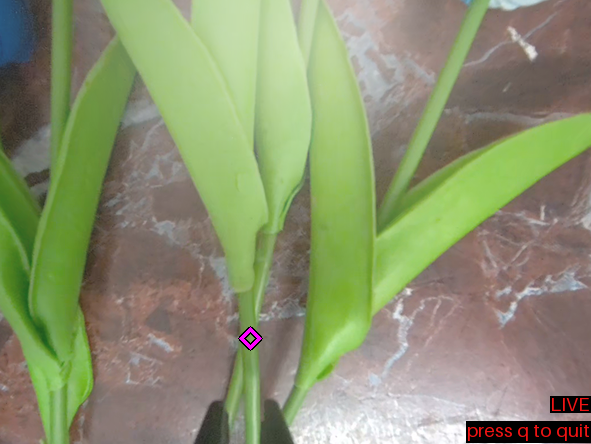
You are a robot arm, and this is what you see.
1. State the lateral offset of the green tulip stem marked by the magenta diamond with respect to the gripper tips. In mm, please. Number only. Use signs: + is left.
-3
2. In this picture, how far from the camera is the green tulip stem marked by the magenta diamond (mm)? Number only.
114
